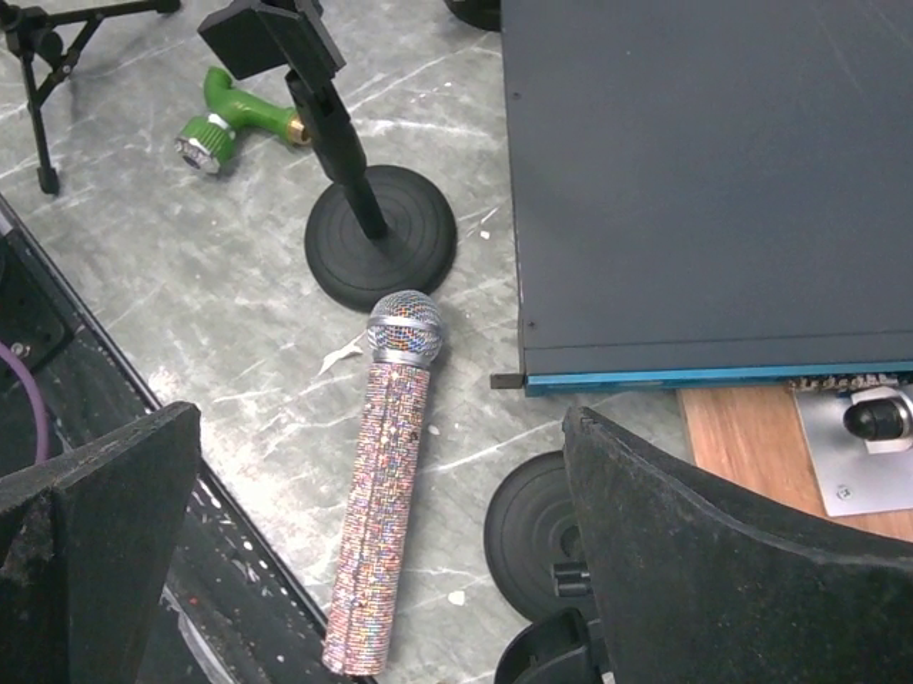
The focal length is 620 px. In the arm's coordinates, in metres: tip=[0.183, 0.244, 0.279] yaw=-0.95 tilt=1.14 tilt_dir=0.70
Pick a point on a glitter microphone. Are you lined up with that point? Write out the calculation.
Glitter microphone: at (405, 321)
Spot straight below the gripper: (466, 471)
Offset right in the picture ≈ -0.031 m
Offset up in the picture ≈ 0.090 m
Picture right, in the arm's axes = (cos(yaw), sin(yaw)) = (cos(-0.95), sin(-0.95)) = (0.582, -0.813)
Picture up, in the arm's axes = (-sin(yaw), cos(yaw)) = (0.813, 0.582)
Move = offset right × picture right + offset up × picture up = -0.031 × (0.582, -0.813) + 0.090 × (0.813, 0.582) = (0.055, 0.078) m
Target = tip + move = (0.183, 0.244) + (0.055, 0.078) = (0.238, 0.322) m
Length of the move = √(0.055² + 0.078²) = 0.095 m
Lined up (within 0.02 m)? 0.095 ≥ 0.02, so no
